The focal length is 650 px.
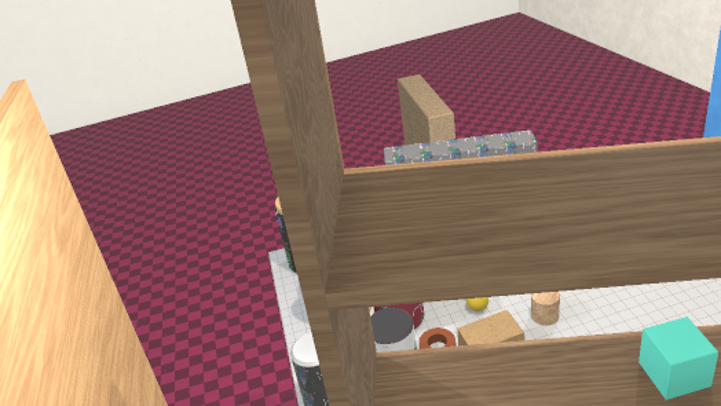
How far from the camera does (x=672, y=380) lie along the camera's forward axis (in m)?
0.61

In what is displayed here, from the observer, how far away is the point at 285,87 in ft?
1.30

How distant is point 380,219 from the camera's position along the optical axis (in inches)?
20.98

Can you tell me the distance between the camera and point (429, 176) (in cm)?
57.6

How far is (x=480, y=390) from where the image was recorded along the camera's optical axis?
2.219 ft

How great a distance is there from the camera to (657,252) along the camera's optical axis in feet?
1.48

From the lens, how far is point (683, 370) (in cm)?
60.8

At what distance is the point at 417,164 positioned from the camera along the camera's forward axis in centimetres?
59.7

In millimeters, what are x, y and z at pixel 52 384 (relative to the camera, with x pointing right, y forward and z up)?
(-403, 922, -238)

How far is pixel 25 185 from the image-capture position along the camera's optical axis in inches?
38.95
